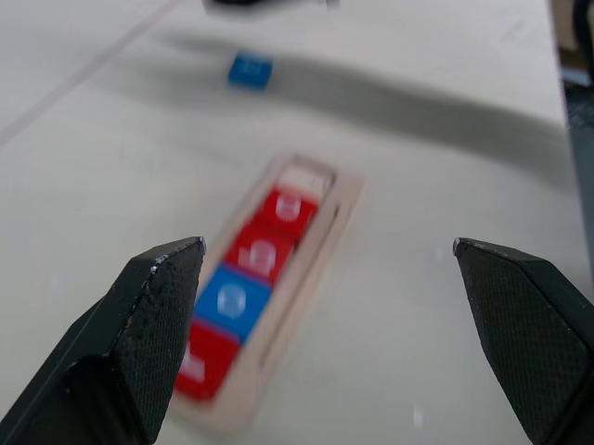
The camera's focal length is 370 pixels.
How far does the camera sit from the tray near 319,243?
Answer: 0.213 m
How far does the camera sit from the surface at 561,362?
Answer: 0.060 m
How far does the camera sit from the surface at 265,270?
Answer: 0.191 m
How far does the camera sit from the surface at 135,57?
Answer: 0.299 m
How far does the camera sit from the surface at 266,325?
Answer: 0.180 m
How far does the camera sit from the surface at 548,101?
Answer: 0.336 m
